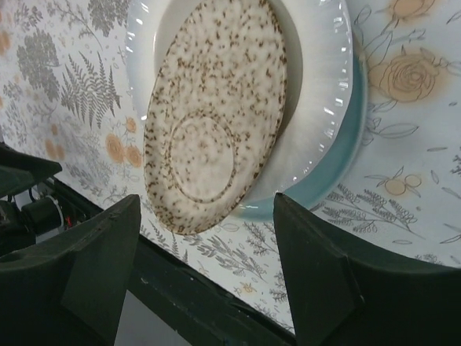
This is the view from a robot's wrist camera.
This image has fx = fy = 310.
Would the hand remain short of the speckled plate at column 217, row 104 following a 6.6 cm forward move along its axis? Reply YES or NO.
YES
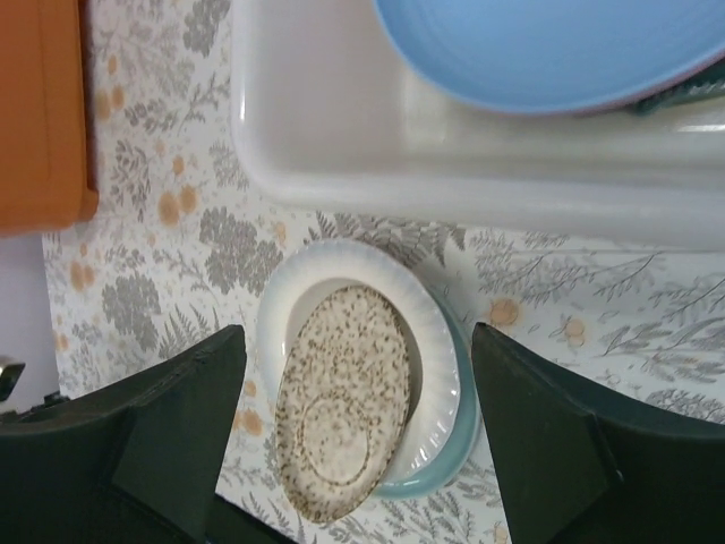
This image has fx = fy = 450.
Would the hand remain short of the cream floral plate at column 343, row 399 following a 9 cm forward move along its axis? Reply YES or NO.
NO
